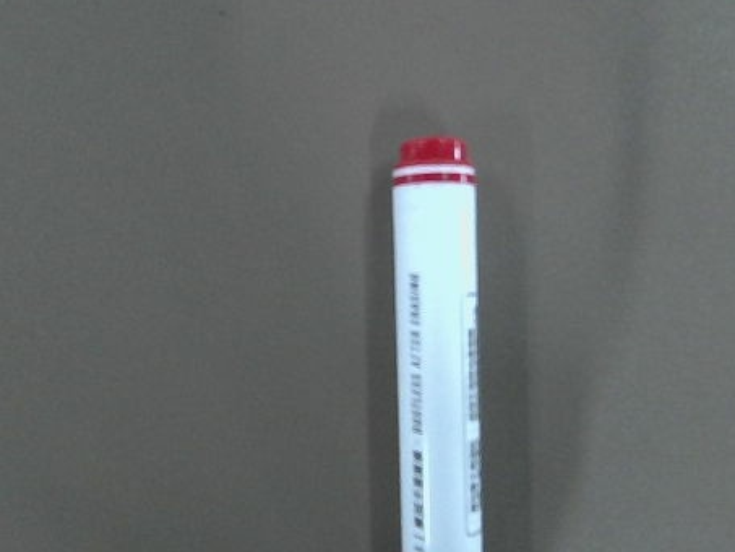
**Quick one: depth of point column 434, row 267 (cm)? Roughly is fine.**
13

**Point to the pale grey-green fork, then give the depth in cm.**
Not in frame.

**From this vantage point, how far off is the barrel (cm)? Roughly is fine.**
13

